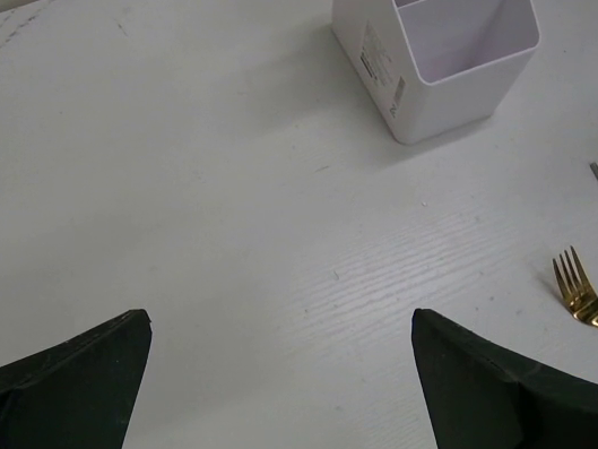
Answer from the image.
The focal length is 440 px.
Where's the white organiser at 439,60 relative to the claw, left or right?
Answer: right
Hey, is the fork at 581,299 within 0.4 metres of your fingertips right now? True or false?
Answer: true
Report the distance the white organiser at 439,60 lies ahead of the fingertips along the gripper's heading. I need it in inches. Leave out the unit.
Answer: 10
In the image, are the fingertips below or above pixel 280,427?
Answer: above
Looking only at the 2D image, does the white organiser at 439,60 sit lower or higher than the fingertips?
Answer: higher
